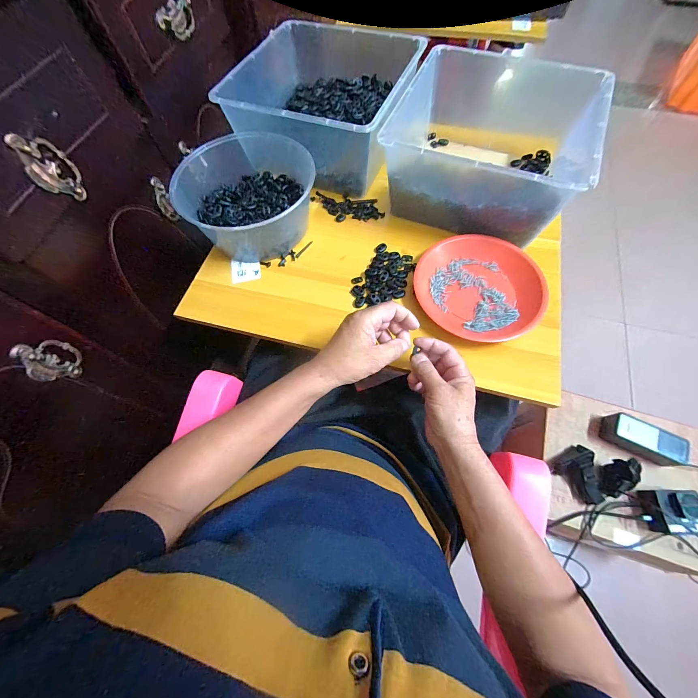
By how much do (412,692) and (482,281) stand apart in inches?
18.80

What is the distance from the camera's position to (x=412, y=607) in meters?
0.227

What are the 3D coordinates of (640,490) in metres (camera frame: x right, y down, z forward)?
(0.565, 0.274, 0.593)

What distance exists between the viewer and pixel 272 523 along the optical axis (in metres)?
0.275

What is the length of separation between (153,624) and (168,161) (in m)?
0.670

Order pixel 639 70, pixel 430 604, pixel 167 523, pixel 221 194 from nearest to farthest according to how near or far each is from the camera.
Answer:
1. pixel 430 604
2. pixel 167 523
3. pixel 221 194
4. pixel 639 70

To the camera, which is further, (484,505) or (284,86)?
(284,86)

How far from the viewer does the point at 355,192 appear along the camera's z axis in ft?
1.943

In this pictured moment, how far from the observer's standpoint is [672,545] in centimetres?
57.1

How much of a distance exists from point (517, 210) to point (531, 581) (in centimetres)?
47.1

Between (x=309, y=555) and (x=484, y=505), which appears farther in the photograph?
(x=484, y=505)

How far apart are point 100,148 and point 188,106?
0.687 ft

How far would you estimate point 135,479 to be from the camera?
30.7 centimetres

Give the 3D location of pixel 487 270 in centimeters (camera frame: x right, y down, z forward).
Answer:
(23.1, -13.1, 50.9)

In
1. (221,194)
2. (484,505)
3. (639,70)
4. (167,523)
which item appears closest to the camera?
(167,523)

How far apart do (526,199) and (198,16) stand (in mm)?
628

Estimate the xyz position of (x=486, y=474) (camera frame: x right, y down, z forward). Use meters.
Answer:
(0.148, 0.135, 0.329)

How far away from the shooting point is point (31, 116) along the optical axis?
349 millimetres

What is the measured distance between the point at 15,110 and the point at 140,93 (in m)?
0.203

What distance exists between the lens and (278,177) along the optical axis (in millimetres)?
579

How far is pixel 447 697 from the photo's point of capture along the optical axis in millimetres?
175

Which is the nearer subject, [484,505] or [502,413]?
[484,505]

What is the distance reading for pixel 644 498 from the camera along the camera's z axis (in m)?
0.584
